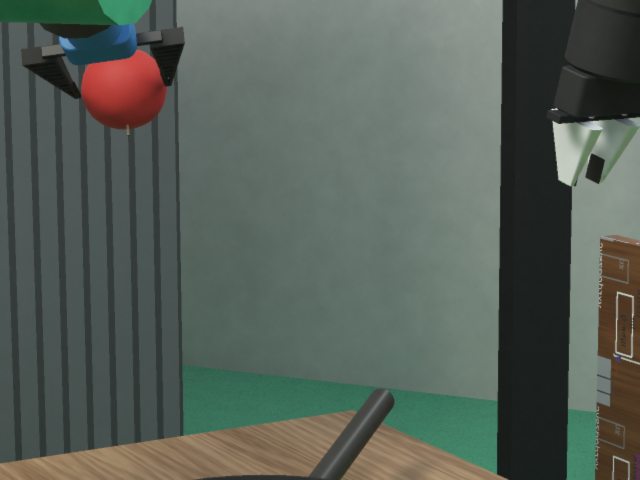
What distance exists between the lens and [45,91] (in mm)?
2611

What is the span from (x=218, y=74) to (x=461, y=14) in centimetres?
63.8

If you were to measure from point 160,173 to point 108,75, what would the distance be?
961 mm

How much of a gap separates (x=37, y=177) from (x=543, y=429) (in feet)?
3.770

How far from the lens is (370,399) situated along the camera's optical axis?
162.0 centimetres

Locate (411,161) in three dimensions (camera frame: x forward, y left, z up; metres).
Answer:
(4.448, -0.209, 0.179)

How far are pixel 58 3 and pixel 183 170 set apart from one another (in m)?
3.246

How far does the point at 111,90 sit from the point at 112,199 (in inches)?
36.97

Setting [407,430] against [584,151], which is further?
[407,430]

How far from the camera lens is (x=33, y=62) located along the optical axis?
1681mm

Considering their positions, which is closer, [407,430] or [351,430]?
[351,430]

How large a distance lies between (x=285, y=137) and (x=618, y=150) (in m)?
3.220

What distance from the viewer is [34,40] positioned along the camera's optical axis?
2.592 m

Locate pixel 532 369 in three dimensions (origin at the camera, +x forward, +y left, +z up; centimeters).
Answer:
(334.2, -36.5, -22.2)

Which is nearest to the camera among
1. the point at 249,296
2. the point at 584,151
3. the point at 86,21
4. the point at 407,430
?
the point at 584,151

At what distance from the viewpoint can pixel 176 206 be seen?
273.2 centimetres

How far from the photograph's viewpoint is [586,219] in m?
4.287

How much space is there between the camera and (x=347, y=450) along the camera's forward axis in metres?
1.540

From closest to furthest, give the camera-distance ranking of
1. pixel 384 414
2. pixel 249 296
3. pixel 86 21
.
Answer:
pixel 86 21, pixel 384 414, pixel 249 296

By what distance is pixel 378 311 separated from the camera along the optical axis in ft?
14.912

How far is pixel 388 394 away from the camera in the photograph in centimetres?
163.4

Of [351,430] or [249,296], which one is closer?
[351,430]

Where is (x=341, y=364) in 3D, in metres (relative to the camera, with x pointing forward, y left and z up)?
(4.610, -0.051, -0.295)
